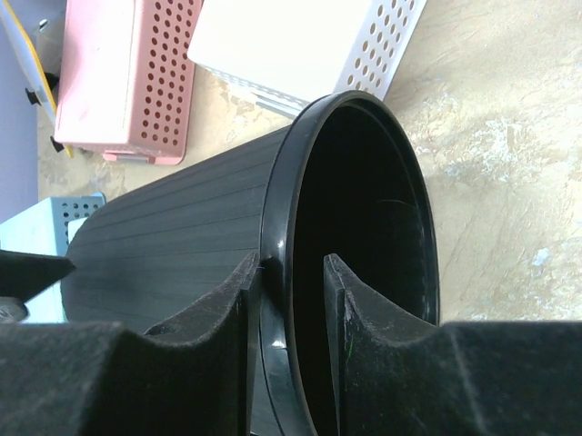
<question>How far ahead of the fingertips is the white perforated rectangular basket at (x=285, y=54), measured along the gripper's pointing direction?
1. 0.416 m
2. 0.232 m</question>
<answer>2.</answer>
